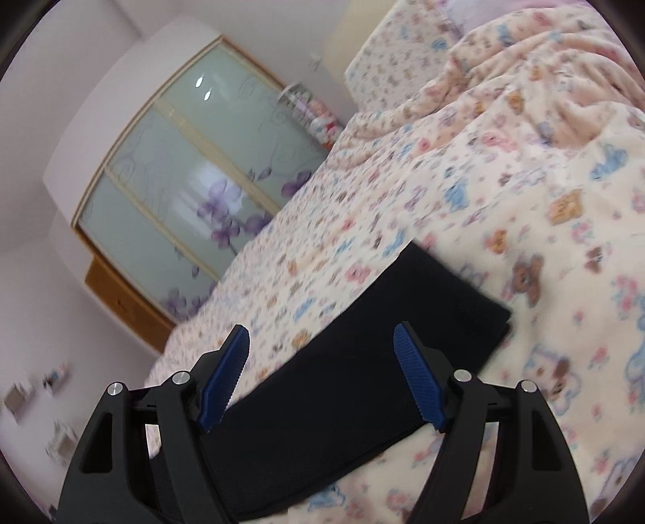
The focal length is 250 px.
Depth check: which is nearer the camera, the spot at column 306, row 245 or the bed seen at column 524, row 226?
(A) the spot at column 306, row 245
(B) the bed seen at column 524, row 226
(B)
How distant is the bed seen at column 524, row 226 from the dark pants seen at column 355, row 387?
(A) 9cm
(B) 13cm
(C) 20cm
(C)
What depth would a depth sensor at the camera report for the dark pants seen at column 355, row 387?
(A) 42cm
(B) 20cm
(B)
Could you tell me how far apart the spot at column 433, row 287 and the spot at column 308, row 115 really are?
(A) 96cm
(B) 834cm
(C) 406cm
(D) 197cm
(D)
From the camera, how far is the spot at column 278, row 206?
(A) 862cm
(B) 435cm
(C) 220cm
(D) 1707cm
(C)
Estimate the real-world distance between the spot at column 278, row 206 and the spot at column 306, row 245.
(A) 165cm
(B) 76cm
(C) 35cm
(A)
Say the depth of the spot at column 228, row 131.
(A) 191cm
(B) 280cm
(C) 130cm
(A)
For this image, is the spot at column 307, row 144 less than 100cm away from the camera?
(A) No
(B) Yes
(A)
